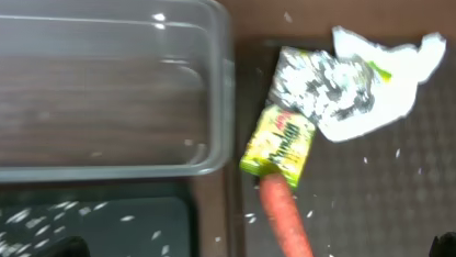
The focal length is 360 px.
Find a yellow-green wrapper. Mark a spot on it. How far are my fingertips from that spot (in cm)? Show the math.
Where the fingertips would meet: pixel (258, 252), depth ≈ 9.5 cm
Yellow-green wrapper: pixel (277, 148), depth ≈ 33.3 cm
Ahead = object depth − fingertip depth = 33.3 − 9.5 = 23.8 cm
Right of the fingertips ≈ 1.5 cm
Down from the fingertips ≈ -1.3 cm
Total distance = √(ahead² + right² + down²) = √(23.8² + 1.5² + (-1.3)²) = 23.9 cm
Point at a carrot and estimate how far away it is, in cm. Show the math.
Pixel: (275, 191)
Edge pixels: (284, 253), (310, 244)
Size in pixels = √((310 − 284)² + (253 − 244)²) = 28 px
Real size ≈ 2.3 cm
Distance = focal length × real size / size in pixels = 360 × 2.3 / 28 = 29.6 cm
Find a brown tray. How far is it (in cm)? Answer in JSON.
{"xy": [385, 199], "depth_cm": 34.7}
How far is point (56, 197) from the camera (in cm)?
30.1
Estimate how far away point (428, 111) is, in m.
0.378
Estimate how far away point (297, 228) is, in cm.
30.4
